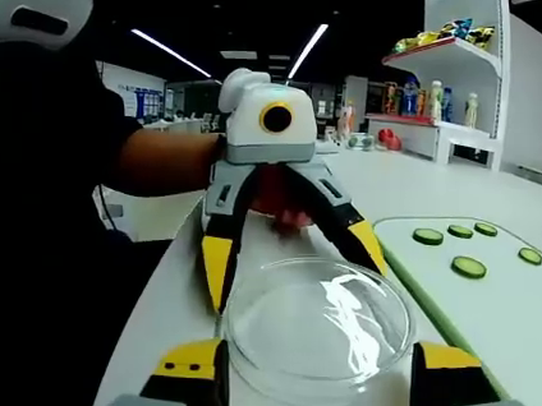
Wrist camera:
Q1. In this photo, does the spot at pixel (313, 35) lie less than 230 centimetres from the point the shot was taken from?
A) Yes
B) No
A1. B

Q2. What's the distance from my viewpoint to the spot at pixel (395, 370)?
A) 59 centimetres
B) 19 centimetres
C) 33 centimetres
D) 11 centimetres
A2. D

Q3. Next, the distance between the spot at pixel (445, 67) and the spot at pixel (395, 370).
A) 145 centimetres
B) 57 centimetres
C) 91 centimetres
A3. A

Q4. How far back is the spot at pixel (445, 67) relative to the spot at pixel (345, 387), as seen by the camera?
A) 39 centimetres
B) 60 centimetres
C) 93 centimetres
A4. C

Q5. how far apart the spot at pixel (344, 375) and the spot at pixel (263, 303)
A) 2 centimetres
B) 1 centimetre
C) 3 centimetres
D) 7 centimetres
A5. D

Q6. Out of the spot at pixel (348, 81) and the spot at pixel (344, 375), which one is the farther away?
A) the spot at pixel (348, 81)
B) the spot at pixel (344, 375)
A6. A

Q7. Please compute the straight-line distance between the spot at pixel (345, 387) and the spot at pixel (348, 81).
A) 695 centimetres
B) 346 centimetres
A7. A

